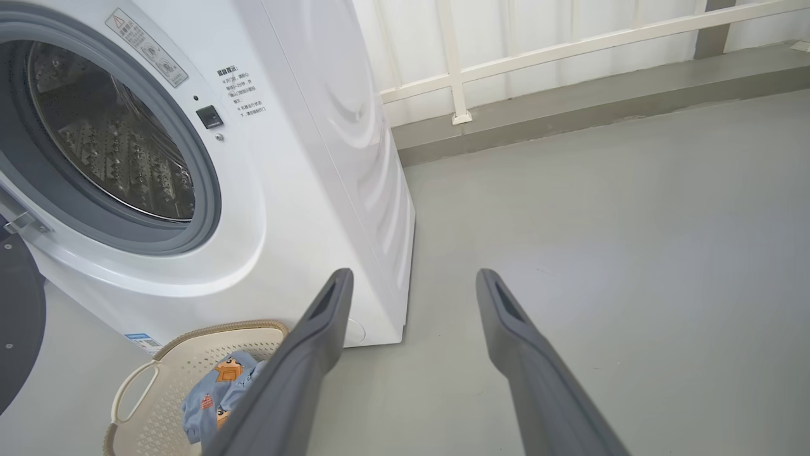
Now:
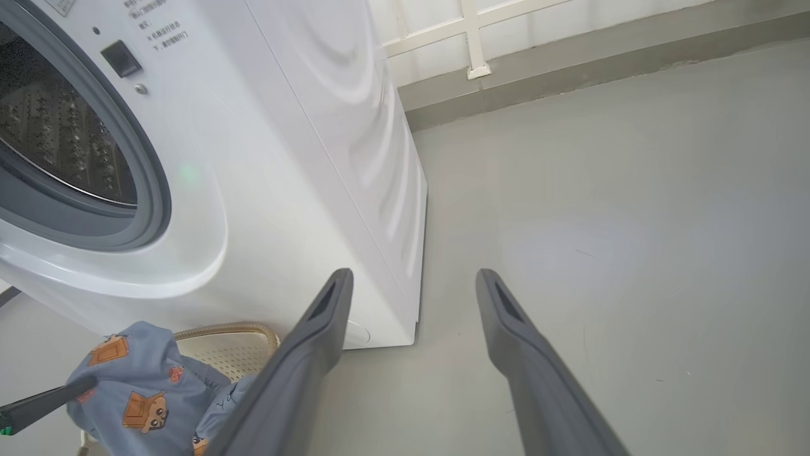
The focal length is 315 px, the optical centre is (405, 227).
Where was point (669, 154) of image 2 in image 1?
[614, 193]
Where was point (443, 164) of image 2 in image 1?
[430, 196]
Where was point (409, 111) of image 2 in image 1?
[401, 149]
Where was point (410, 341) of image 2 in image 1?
[399, 339]
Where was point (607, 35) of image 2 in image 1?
[571, 92]
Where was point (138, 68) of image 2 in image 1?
[220, 124]
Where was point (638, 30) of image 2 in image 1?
[597, 88]
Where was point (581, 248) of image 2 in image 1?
[540, 267]
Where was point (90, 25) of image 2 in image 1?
[192, 94]
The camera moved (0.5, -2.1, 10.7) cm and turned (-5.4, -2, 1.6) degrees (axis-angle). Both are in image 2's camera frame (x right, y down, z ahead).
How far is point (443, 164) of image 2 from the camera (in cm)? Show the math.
In image 1: (430, 196)
Lens distortion: small
With the camera's turn undone = (430, 196) rotated by (5.4, 2, -1.6) degrees = (440, 165)
Shift in x = 440 - 443 = -3 px, too small to triangulate
Estimated depth ~ 79.8 cm
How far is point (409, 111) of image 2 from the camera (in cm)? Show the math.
In image 1: (401, 149)
Lens distortion: small
With the camera's turn undone = (401, 149) rotated by (5.4, 2, -1.6) degrees = (409, 117)
Shift in y = 117 - 111 = 6 px, too small to triangulate
Estimated depth ~ 91.7 cm
